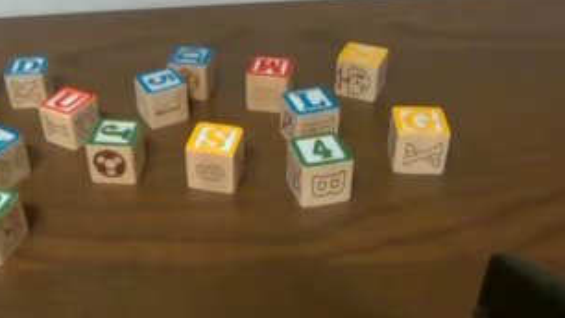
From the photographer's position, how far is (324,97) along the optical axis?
1.318 feet

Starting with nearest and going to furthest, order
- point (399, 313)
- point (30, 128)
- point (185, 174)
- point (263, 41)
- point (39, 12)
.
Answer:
point (399, 313) < point (185, 174) < point (30, 128) < point (263, 41) < point (39, 12)

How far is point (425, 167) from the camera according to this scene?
0.391 m

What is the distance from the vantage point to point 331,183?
35.9 centimetres

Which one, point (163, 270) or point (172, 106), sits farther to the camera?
point (172, 106)

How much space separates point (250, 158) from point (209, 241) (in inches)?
3.14

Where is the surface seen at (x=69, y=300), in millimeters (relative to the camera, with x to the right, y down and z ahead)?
(-109, 73, 299)

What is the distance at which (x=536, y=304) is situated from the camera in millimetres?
91

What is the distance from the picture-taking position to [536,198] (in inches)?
14.92

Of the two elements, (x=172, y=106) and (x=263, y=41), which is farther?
(x=263, y=41)

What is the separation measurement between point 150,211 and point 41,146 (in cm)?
10.8

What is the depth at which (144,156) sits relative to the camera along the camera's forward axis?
39.7cm

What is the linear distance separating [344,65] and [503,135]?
0.113 metres

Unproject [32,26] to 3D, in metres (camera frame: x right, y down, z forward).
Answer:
(-0.249, -0.132, 0.560)

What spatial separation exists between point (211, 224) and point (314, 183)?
2.50 inches

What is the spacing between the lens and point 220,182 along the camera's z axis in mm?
367

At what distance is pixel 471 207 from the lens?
1.215 ft

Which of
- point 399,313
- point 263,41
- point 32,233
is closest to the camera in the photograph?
point 399,313

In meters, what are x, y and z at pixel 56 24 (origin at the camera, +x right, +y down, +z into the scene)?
(-0.225, -0.134, 0.564)

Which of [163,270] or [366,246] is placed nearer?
[163,270]

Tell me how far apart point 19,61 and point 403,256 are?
308mm

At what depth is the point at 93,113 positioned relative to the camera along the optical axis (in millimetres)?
401

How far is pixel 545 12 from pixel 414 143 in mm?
287
